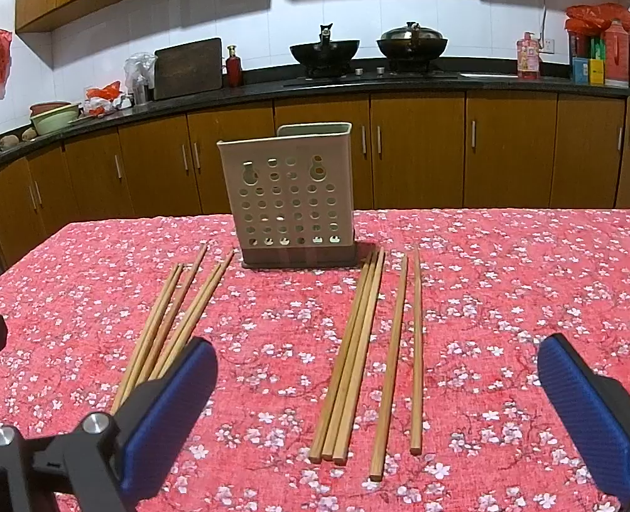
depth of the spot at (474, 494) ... 6.7 in
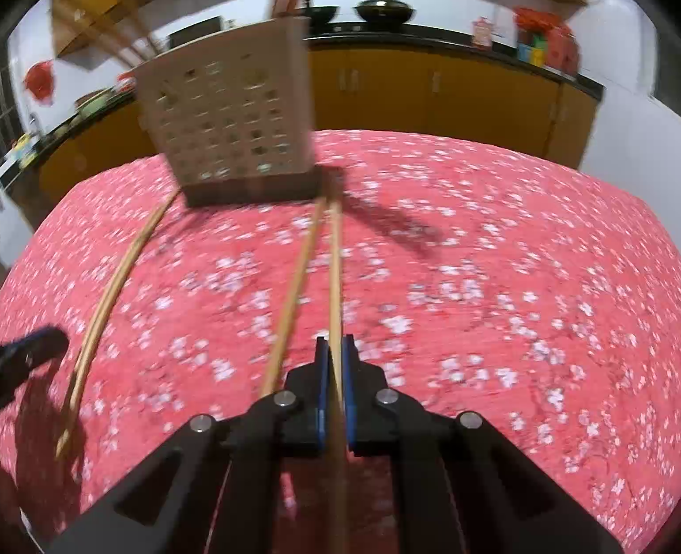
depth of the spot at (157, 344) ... 5.1 in
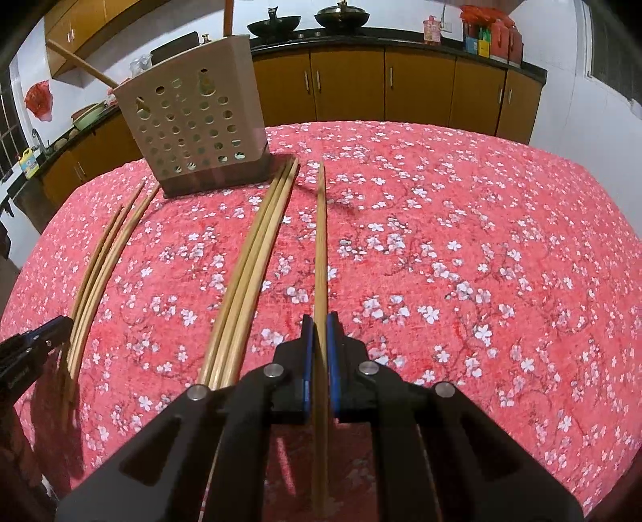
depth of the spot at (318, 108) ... 44.4 in
